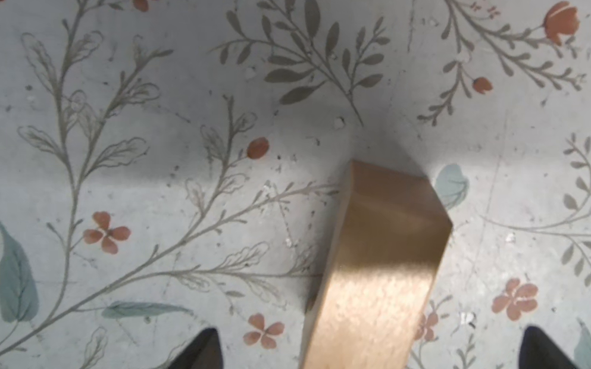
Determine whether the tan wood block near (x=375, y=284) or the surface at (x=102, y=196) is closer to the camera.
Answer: The closer one is the tan wood block near (x=375, y=284).
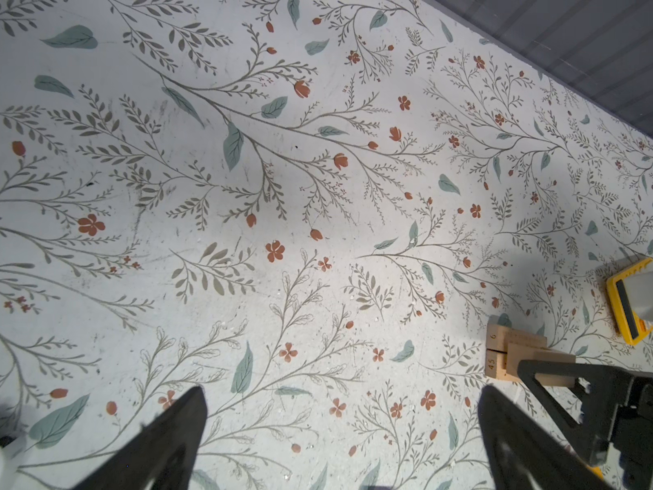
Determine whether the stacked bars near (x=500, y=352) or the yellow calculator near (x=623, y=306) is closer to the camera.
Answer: The closer one is the stacked bars.
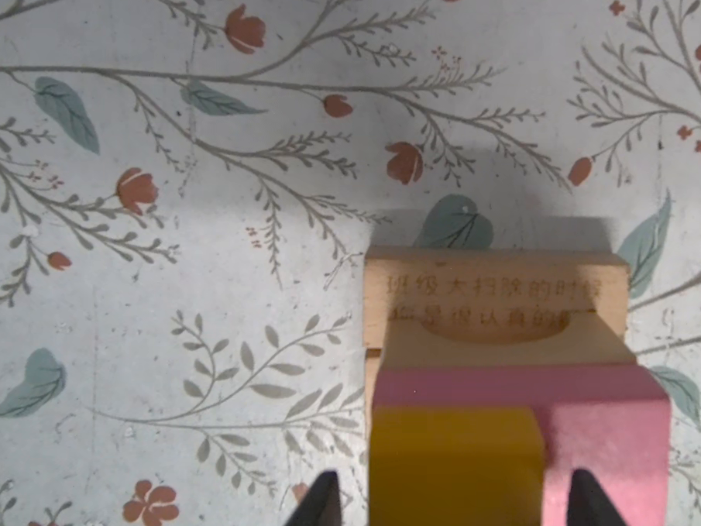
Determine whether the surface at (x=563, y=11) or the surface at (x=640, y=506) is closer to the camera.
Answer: The closer one is the surface at (x=640, y=506).
